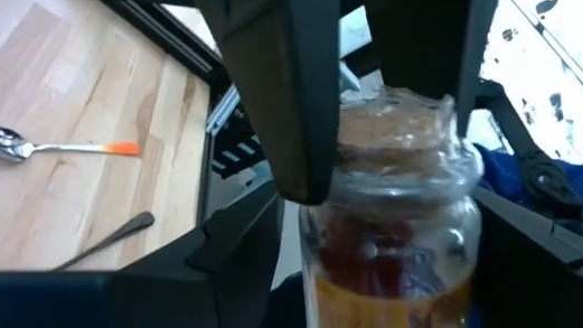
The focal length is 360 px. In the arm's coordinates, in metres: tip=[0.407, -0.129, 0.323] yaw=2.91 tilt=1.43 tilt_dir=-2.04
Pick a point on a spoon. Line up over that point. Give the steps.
Spoon: pixel (0, 139)
Where the gripper would land: below the picture
Offset right in the picture: about -0.067 m
Offset up in the picture: about 0.177 m
Picture right, in the arm's axes = (cos(yaw), sin(yaw)) = (cos(2.91), sin(2.91)) = (-0.973, 0.230)
Picture up, in the arm's axes = (-sin(yaw), cos(yaw)) = (-0.230, -0.973)
Move = offset right * picture right + offset up * picture up = -0.067 * (-0.973, 0.230) + 0.177 * (-0.230, -0.973) = (0.024, -0.188) m
Target = tip + move = (0.407, -0.129) + (0.024, -0.188) = (0.431, -0.317) m
Length of the move = sqrt(0.024^2 + (-0.188)^2) = 0.190 m
Already lined up (within 0.02 m)? 0.190 >= 0.02, so no
